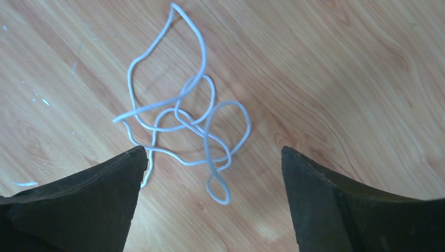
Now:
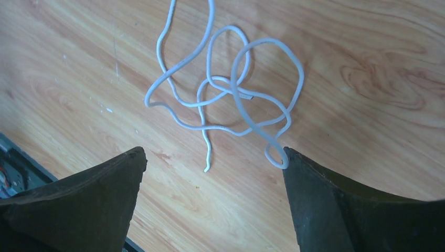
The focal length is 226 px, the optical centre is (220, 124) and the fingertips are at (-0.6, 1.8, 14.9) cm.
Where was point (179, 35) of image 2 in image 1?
[156, 63]
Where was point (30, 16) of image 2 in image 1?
out of view
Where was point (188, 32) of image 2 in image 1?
[166, 65]
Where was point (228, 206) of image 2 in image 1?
[150, 224]
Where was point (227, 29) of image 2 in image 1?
[203, 77]
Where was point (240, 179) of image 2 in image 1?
[171, 200]
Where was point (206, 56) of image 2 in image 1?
[179, 92]
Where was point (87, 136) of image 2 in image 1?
[0, 120]
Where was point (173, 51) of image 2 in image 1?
[145, 74]
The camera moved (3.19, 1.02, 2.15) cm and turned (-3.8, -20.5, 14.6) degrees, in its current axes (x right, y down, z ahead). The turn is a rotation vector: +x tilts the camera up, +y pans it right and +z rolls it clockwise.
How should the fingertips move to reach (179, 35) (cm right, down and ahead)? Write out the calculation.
Match in image 1: (156, 63)
Lens distortion: small
Corrected for the turn = (156, 63) rotated by (3.8, 20.5, -14.6) degrees = (223, 57)
Parallax in x = 223 - 179 = 44 px
Pixels from centre = 223 - 220 = 3 px
Depth = (focal length * move right - pixels from centre * move ahead) / parallax = (226 * 3.19 - 3 * 2.15) / 44 = (720.94 - 6.45) / 44 = 714.49 / 44 = 16.2 cm
Right of the camera = (x - centre x) * depth / focal length = (179 - 220) * 16.2 / 226 = -2.9 cm
Down from the camera = (y - centre y) * depth / focal length = (35 - 124) * 16.2 / 226 = -6.4 cm
Offset = (right, down, depth) - fingertips = (-2.9, -6.4, 16.2) - (-0.6, 1.8, 14.9) = (-2.3, -8.2, 1.3) cm
Between the fingers? no
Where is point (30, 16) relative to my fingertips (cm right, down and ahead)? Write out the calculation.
Match in image 1: out of view, so can't triangulate
Depth by eye ≈ 22.5 cm
Right of the camera ≈ -19.1 cm
Down from the camera ≈ -10.9 cm
Offset = (right, down, depth) - fingertips = (-19.1, -10.9, 22.5) - (-0.6, 1.8, 14.9) = (-18.5, -12.7, 7.6) cm
Between the fingers? no
